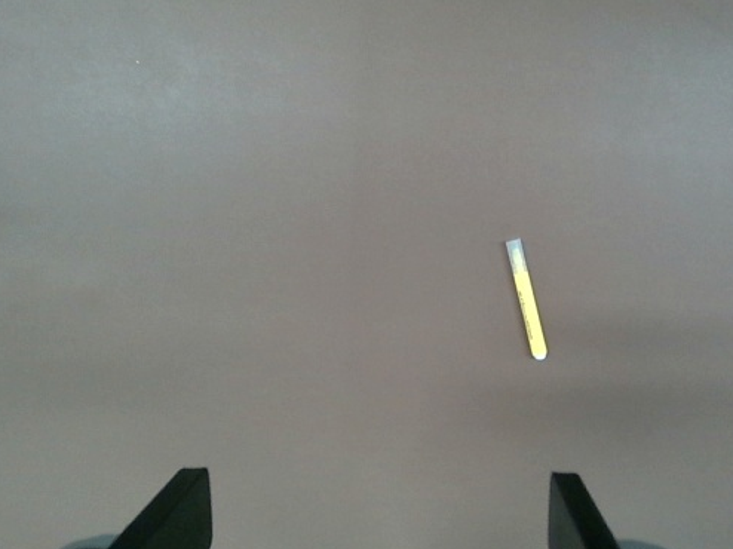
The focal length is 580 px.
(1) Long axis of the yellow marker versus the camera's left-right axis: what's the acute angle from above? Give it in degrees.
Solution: 74 deg
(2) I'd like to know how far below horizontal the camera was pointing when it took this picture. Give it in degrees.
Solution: 80 deg
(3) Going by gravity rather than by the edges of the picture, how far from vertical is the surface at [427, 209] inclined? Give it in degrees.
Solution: 90 deg
